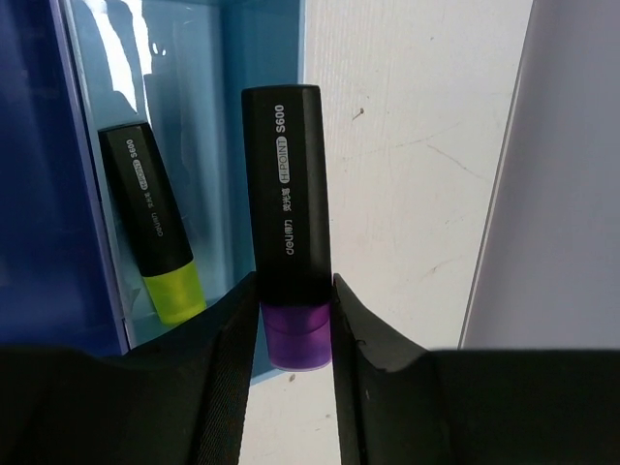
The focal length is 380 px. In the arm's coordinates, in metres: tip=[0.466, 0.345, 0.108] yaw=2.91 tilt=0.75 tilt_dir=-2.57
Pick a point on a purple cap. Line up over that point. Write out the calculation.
Purple cap: at (297, 333)
Where the gripper would land: (294, 280)
Gap right in the image ≈ -0.007 m
Gap up in the image ≈ -0.013 m
Image right, in the arm's axes = (cos(yaw), sin(yaw)) = (cos(2.91), sin(2.91)) = (-0.973, 0.230)
Image up, in the arm's axes = (-sin(yaw), cos(yaw)) = (-0.230, -0.973)
Move = gap right · image right + gap up · image up = -0.007 · (-0.973, 0.230) + (-0.013) · (-0.230, -0.973) = (0.010, 0.011) m
Target = tip + move = (0.466, 0.345) + (0.010, 0.011) = (0.476, 0.356) m
Distance to move = √(0.010² + 0.011²) = 0.015 m
Already lined up (within 0.02 m)? 0.015 < 0.02, so yes
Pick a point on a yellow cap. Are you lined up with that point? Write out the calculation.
Yellow cap: at (175, 291)
Where the gripper would land: (294, 280)
Gap right in the image ≈ -0.030 m
Gap up in the image ≈ -0.030 m
Image right, in the arm's axes = (cos(yaw), sin(yaw)) = (cos(2.91), sin(2.91)) = (-0.973, 0.230)
Image up, in the arm's axes = (-sin(yaw), cos(yaw)) = (-0.230, -0.973)
Move = gap right · image right + gap up · image up = -0.030 · (-0.973, 0.230) + (-0.030) · (-0.230, -0.973) = (0.036, 0.022) m
Target = tip + move = (0.466, 0.345) + (0.036, 0.022) = (0.502, 0.367) m
Distance to move = √(0.036² + 0.022²) = 0.042 m
Lined up (within 0.02 m)? 0.042 ≥ 0.02, so no
